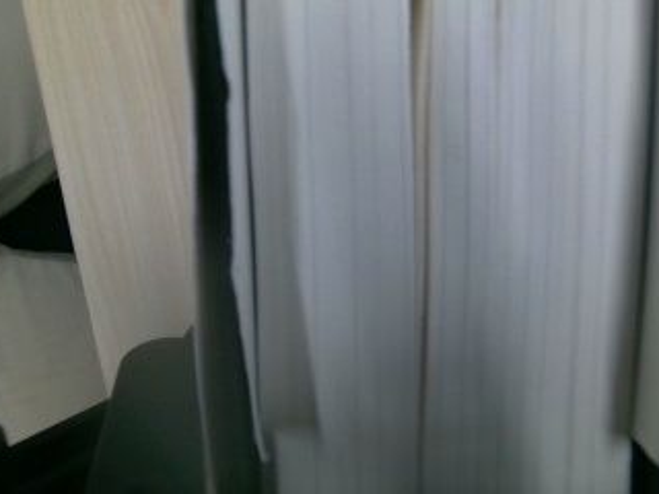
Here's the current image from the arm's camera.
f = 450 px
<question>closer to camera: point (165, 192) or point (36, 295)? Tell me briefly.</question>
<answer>Closer: point (165, 192)</answer>
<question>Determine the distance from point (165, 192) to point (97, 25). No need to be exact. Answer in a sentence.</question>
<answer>My estimate is 4 in.</answer>
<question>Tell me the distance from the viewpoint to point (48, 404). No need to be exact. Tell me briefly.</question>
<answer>Depth: 12 in.</answer>
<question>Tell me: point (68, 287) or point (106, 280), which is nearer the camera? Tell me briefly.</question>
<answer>Should be point (106, 280).</answer>
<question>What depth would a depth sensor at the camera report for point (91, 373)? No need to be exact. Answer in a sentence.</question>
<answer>Point (91, 373) sits about 13 in away.</answer>
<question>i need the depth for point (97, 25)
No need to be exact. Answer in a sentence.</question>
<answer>Its depth is about 9 in.</answer>
